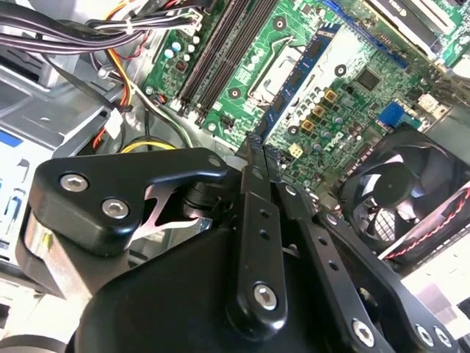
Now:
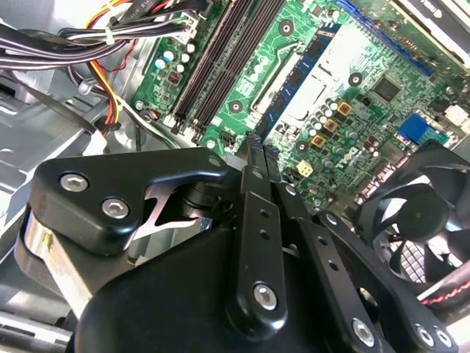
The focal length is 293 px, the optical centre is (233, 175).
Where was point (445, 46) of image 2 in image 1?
[410, 40]
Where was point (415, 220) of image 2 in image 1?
[387, 190]
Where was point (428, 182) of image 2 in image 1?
[401, 160]
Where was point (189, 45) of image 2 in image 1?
[194, 37]
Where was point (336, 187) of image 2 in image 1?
[324, 169]
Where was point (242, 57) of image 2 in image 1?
[241, 49]
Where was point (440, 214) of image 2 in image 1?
[407, 183]
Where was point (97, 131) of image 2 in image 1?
[115, 109]
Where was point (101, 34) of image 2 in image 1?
[123, 25]
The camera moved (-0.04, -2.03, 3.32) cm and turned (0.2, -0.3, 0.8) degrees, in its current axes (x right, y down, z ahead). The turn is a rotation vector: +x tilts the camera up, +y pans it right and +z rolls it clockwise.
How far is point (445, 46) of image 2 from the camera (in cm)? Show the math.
In image 1: (410, 40)
Lens distortion: small
Corrected for the turn = (410, 40) rotated by (-0.2, 0.3, -0.8) degrees = (410, 38)
Parallax in x = 410 - 445 = -35 px
Pixels from centre = 410 - 233 = 177 px
Depth = (focal length × move right - pixels from centre × move ahead) / parallax = (293 × (-0.04) - 177 × 3.32) / (-35) = (-11.72 - 587.64) / (-35) = -599.36 / (-35) = 17.1 cm
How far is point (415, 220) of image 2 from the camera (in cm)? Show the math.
In image 1: (387, 190)
Lens distortion: small
Corrected for the turn = (387, 190) rotated by (-0.2, 0.3, -0.8) degrees = (389, 189)
Parallax in y = 189 - 220 = -31 px
Pixels from centre = 189 - 175 = 14 px
Depth = (focal length × move down - pixels from centre × move ahead) / parallax = (293 × (-2.03) - 14 × 3.32) / (-31) = (-594.79 - 46.48) / (-31) = -641.27 / (-31) = 20.7 cm
